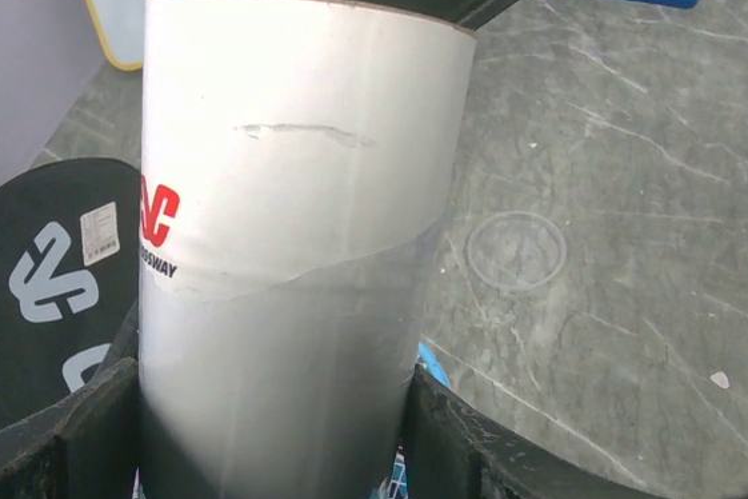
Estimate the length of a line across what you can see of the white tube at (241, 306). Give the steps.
True span ≈ 5.4 cm
Endpoints: (140, 304), (420, 311)
Span in the image = √((420 − 140)² + (311 − 304)²) = 280 px
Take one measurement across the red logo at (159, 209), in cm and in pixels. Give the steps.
True span ≈ 1.1 cm
Endpoints: (158, 247), (160, 186)
Span in the image = √((160 − 158)² + (247 − 186)²) = 61 px
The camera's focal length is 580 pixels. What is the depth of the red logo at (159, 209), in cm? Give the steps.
Depth = focal length × true span / span in the image = 580 × 1.1 / 61 = 10.5 cm
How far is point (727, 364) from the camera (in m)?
0.342
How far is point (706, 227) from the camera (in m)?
0.387
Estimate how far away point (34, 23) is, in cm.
58.8
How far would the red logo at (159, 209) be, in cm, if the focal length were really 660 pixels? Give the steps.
Depth = focal length × true span / span in the image = 660 × 1.1 / 61 = 11.9 cm
